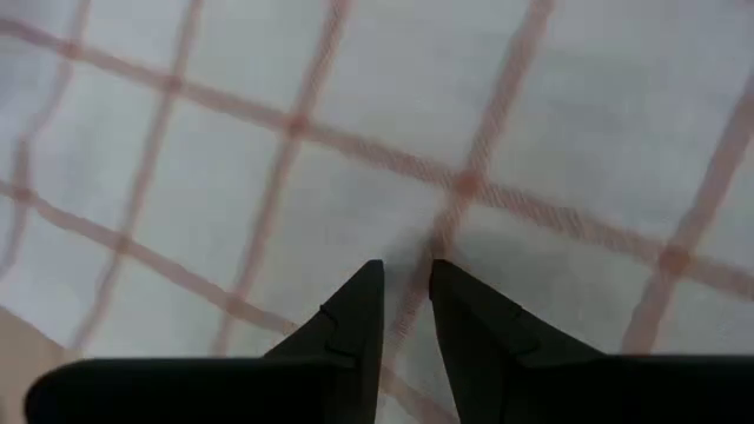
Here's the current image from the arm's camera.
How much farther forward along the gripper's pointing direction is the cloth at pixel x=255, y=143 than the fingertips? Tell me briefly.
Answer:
0.036 m forward.
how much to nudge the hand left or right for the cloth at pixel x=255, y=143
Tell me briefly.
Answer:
0.052 m left, more or less.
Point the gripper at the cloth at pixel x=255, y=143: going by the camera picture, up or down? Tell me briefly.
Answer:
Up in the wrist-cam view.
